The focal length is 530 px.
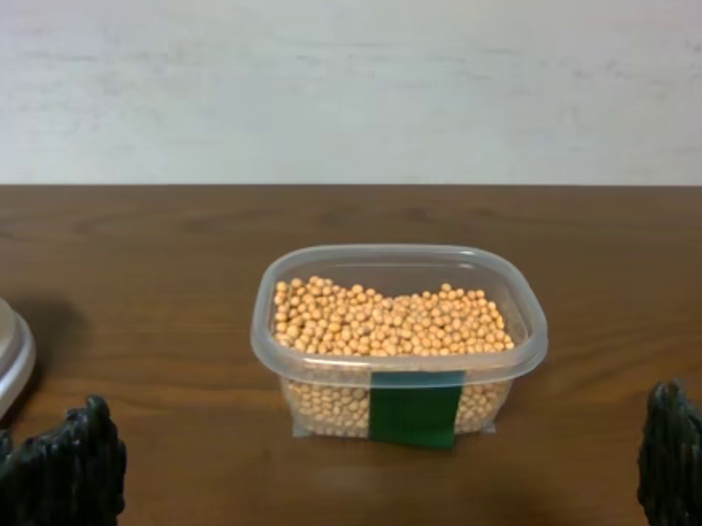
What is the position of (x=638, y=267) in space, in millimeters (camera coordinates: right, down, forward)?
(265, 4, 472)

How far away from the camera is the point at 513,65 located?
56.5 centimetres

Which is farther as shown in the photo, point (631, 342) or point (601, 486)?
point (631, 342)

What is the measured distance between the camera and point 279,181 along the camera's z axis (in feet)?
2.032

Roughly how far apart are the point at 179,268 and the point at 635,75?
0.529 meters

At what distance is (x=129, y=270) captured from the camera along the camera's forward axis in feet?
1.497

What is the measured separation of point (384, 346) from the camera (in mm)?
288

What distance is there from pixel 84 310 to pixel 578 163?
552 millimetres

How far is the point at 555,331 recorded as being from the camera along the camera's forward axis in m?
0.388

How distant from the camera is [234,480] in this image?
27.8 cm

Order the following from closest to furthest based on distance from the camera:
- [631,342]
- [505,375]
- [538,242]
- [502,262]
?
[505,375], [502,262], [631,342], [538,242]

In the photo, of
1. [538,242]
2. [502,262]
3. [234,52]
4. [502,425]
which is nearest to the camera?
[502,425]

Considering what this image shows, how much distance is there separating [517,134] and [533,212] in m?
0.100

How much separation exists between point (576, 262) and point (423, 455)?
0.903 feet

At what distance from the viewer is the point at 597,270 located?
46.8cm

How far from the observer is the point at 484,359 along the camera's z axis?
25.5 centimetres

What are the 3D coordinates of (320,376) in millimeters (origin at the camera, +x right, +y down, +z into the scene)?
(-14, 54, 249)

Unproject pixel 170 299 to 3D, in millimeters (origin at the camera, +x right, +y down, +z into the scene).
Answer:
(-142, 29, 419)

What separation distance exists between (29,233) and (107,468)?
0.502 metres

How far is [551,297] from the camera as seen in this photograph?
42.8 cm

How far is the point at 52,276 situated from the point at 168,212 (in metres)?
0.139

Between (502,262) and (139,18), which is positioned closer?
(502,262)

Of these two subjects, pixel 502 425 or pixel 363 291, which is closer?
pixel 502 425
